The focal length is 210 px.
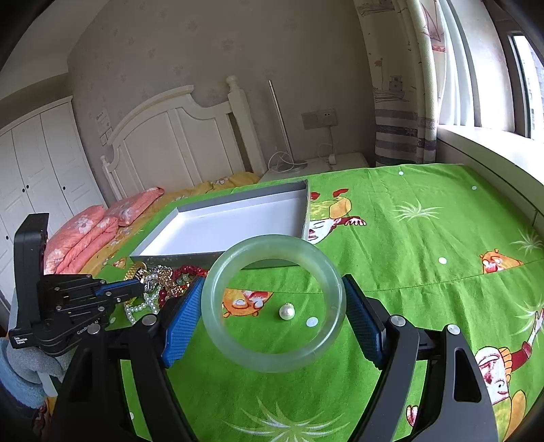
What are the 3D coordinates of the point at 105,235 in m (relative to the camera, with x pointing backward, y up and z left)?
(-1.022, -0.065, 1.069)

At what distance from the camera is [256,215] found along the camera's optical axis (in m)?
0.352

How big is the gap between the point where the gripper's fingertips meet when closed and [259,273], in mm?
108

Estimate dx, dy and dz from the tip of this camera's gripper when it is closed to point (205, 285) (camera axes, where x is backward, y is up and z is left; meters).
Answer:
(0.028, 0.006, 0.036)

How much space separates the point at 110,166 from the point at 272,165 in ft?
5.105

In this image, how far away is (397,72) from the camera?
18.98 inches

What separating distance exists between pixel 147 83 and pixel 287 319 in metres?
1.617

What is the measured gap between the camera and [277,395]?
11.5cm

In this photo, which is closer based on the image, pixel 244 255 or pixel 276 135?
pixel 244 255

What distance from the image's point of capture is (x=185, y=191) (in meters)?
1.241

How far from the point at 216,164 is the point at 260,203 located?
94.6 cm

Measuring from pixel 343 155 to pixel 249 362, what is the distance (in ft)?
3.445

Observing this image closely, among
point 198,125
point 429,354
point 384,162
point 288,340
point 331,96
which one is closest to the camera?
point 429,354

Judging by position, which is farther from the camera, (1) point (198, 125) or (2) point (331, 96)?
(1) point (198, 125)

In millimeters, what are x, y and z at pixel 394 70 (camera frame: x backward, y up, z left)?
(-486, 534, -418)

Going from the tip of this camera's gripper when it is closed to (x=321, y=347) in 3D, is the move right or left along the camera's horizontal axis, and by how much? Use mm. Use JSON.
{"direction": "right", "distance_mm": 20}

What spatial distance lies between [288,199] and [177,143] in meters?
1.147

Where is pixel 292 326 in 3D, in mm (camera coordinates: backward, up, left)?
(-166, -88, -17)

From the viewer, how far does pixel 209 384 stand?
0.131 metres

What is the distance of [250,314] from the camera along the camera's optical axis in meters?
0.189

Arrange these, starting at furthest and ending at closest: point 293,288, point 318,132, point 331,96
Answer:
1. point 318,132
2. point 331,96
3. point 293,288

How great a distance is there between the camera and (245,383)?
12.9cm

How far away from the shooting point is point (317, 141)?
40.26 inches

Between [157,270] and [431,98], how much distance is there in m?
0.665

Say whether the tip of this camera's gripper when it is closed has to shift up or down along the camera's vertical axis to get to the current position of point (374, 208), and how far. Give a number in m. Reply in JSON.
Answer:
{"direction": "up", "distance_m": 0.060}

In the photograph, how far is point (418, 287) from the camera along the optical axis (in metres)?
0.151

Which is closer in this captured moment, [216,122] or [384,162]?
[384,162]
